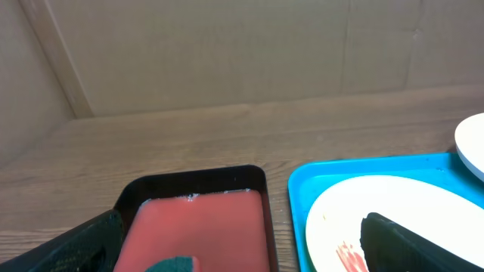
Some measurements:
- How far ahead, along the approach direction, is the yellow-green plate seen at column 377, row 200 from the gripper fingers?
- 6.4 in
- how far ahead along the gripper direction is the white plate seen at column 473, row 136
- 9.4 in
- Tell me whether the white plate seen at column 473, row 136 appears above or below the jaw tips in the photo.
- above
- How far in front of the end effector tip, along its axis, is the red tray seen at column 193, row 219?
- 6.4 in
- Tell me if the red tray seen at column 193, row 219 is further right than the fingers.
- no
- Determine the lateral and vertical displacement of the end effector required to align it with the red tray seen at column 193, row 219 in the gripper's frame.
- left: 2.5 in, then down: 6.3 in
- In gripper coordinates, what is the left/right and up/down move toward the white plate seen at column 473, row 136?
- right: 12.8 in, then down: 3.1 in
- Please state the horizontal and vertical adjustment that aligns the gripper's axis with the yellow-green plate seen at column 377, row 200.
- right: 6.4 in, then down: 5.0 in
